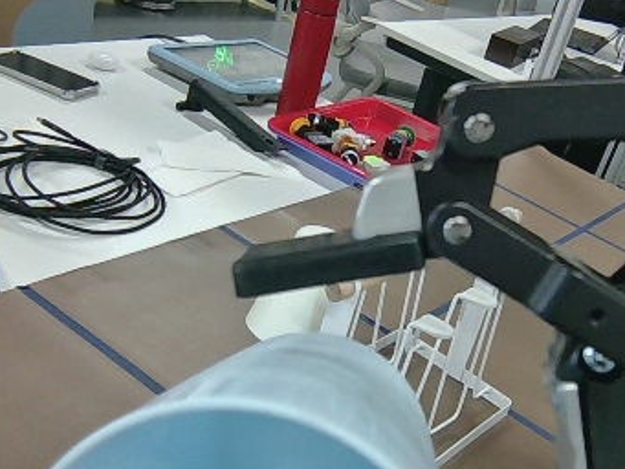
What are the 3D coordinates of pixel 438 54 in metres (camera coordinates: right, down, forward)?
(0.319, -0.456, 2.144)

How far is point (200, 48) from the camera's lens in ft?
5.25

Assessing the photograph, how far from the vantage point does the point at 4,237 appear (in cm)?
96.1

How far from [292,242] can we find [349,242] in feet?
0.04

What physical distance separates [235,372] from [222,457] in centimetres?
3.6

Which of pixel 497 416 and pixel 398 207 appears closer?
pixel 398 207

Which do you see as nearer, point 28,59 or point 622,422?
point 622,422

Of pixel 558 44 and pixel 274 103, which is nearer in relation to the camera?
pixel 558 44

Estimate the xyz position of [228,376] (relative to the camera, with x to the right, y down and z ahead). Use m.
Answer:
(-0.017, 0.028, 0.172)

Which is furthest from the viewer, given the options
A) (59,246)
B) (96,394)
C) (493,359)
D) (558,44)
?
(558,44)

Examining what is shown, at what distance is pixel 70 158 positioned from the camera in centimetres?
114.2

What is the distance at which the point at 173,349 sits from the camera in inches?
28.71

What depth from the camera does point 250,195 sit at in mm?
1189

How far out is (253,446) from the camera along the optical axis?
20.5cm

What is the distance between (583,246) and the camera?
1114 mm

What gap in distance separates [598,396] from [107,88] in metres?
1.32

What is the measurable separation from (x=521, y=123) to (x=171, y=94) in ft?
4.37

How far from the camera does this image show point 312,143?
133.1 cm

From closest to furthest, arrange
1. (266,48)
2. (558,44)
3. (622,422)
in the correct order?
(622,422) < (558,44) < (266,48)

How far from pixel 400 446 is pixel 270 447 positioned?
66 mm

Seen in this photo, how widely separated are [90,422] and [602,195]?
936mm

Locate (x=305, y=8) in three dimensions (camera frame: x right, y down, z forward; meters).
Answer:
(-0.010, -0.361, 1.381)

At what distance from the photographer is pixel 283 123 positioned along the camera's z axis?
1374 mm
